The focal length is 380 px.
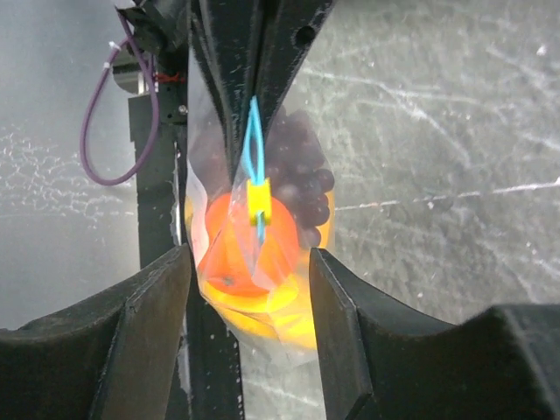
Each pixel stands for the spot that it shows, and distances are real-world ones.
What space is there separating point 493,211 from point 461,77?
0.596 feet

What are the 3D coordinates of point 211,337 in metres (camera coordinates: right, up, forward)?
(-0.085, -0.156, 0.463)

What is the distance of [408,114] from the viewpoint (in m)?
0.503

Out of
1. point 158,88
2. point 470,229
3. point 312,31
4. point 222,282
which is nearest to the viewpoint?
point 312,31

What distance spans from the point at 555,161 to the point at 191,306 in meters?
0.489

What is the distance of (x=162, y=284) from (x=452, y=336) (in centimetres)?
8.4

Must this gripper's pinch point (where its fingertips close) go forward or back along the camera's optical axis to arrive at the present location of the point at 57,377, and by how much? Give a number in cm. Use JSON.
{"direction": "back", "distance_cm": 9.5}

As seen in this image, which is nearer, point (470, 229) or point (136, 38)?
point (136, 38)

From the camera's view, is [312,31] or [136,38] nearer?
[312,31]

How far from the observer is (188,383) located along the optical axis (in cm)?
45.2

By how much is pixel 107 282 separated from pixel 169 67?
29.4cm

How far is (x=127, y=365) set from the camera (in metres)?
0.081

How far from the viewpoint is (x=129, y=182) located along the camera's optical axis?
1.647 ft

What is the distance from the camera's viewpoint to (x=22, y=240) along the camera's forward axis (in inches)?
19.53

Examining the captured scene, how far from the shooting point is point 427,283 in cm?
46.4

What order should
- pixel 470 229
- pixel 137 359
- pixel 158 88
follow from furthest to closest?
1. pixel 158 88
2. pixel 470 229
3. pixel 137 359

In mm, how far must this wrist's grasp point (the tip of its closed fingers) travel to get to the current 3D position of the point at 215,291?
118

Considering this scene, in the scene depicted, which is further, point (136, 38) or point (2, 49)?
point (2, 49)

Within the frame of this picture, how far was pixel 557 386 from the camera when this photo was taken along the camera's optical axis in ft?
0.103

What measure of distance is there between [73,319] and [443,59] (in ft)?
1.830

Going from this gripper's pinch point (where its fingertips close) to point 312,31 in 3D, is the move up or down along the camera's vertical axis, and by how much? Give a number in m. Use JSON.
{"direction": "up", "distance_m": 0.083}

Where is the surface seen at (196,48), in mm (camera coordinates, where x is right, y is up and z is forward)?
(-41, 79, 183)

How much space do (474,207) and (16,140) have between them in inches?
24.71

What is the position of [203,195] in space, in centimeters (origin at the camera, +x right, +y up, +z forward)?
(-5.2, 1.0, 25.3)

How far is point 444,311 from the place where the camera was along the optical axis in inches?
18.02

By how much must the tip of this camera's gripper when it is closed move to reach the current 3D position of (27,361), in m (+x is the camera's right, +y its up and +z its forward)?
(-0.020, -0.001, -0.102)

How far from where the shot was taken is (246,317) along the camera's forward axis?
0.271 meters
